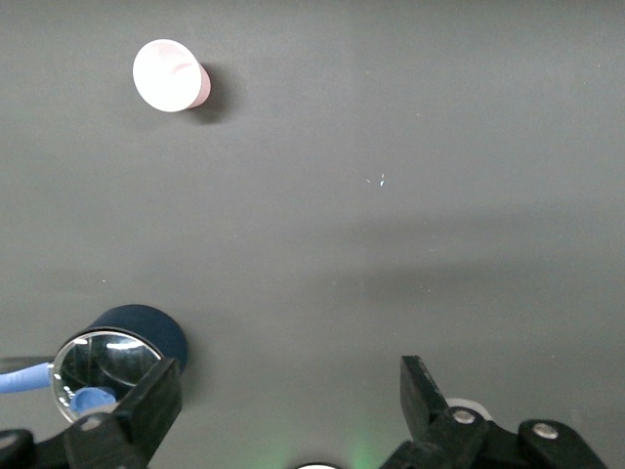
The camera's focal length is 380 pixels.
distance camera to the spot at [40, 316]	594 mm
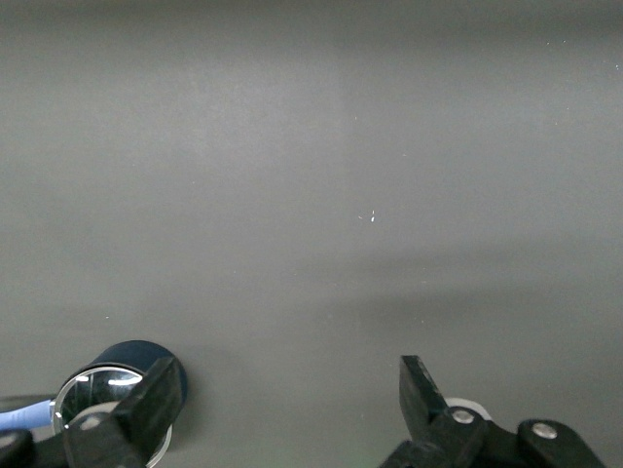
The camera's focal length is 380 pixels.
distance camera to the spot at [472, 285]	582 mm
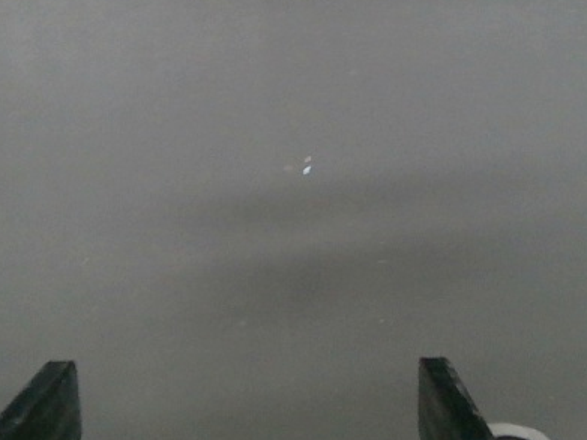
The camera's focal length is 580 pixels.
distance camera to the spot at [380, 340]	627 mm
